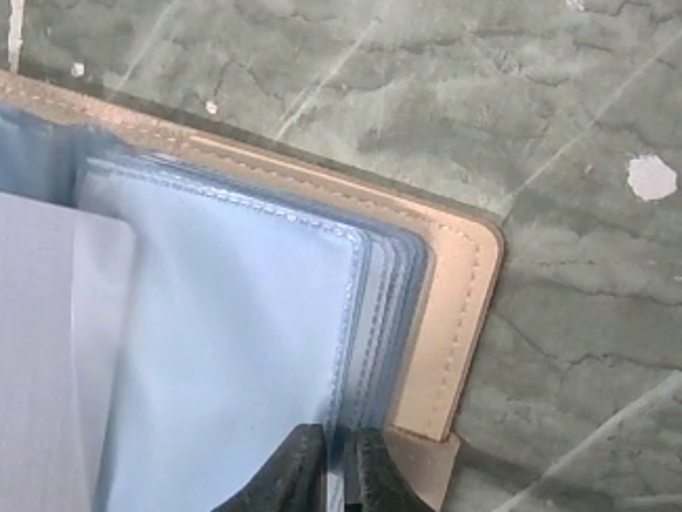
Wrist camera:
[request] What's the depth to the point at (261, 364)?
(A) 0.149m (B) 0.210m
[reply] (A) 0.149m
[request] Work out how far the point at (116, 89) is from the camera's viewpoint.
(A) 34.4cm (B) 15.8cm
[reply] (B) 15.8cm
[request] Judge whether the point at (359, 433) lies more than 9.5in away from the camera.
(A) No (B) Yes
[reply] (A) No
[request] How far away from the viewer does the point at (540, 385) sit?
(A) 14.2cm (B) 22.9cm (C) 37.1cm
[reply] (A) 14.2cm
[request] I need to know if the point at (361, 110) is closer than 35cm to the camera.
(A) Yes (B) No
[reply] (A) Yes
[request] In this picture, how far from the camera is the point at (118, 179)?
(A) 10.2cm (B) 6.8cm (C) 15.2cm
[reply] (C) 15.2cm
